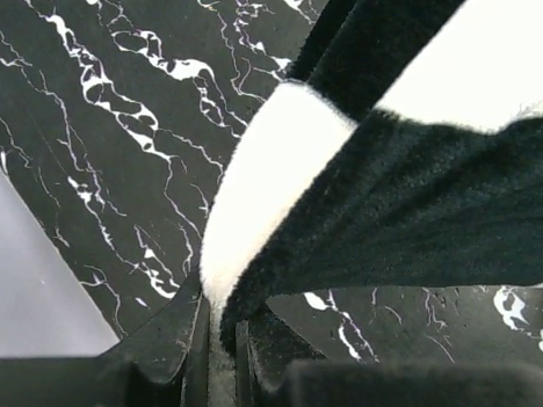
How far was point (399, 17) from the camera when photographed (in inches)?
3.68

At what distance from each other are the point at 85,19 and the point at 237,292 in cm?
32.0

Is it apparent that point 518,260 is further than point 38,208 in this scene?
No

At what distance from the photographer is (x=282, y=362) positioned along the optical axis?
0.08 m

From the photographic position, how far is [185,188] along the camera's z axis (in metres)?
0.34

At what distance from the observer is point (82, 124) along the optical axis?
34.9 centimetres

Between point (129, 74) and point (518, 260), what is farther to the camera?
point (129, 74)

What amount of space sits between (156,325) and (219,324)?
1.7 centimetres

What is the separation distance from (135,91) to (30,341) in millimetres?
198

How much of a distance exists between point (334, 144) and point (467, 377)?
7.0 cm

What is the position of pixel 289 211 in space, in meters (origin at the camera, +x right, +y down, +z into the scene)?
(0.004, 0.002, 0.102)

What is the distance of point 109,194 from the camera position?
347 mm

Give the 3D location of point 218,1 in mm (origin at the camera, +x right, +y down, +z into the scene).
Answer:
(-38, -143, 325)

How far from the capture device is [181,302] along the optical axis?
111mm

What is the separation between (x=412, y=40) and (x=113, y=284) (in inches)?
12.35

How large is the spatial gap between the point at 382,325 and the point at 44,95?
311mm

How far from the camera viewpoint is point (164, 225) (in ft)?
1.11

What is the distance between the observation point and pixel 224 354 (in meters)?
0.11

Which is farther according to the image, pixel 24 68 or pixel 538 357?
pixel 24 68

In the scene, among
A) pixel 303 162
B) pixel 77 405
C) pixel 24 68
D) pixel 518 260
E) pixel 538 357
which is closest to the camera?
pixel 77 405

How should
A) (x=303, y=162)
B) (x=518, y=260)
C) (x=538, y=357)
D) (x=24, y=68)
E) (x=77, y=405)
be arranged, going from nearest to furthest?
1. (x=77, y=405)
2. (x=303, y=162)
3. (x=518, y=260)
4. (x=538, y=357)
5. (x=24, y=68)

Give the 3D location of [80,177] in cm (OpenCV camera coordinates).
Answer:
(-15.2, -2.1, 35.1)

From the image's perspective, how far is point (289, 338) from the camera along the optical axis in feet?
0.30
